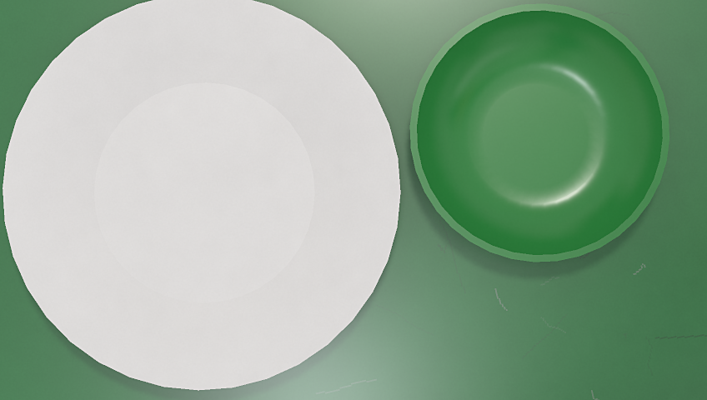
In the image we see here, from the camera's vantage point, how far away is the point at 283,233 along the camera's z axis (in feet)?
2.38

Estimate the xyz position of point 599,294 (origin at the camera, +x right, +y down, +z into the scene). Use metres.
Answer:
(0.109, 0.042, 0.729)

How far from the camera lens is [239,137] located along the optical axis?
72.9cm

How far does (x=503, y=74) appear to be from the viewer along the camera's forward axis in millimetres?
730

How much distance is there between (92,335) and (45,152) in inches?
3.25

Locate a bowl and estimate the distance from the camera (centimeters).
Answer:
[539, 132], 72.9 centimeters

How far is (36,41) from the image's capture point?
736 millimetres

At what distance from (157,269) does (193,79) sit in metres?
0.09

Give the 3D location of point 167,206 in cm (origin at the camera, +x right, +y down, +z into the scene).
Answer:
(-8.2, 0.3, 72.7)

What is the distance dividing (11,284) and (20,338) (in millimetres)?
24

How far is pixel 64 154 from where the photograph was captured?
2.370 feet

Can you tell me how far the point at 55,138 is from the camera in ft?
2.37

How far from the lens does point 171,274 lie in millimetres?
726

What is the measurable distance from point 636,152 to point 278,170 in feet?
0.52

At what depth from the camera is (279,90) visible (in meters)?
0.73
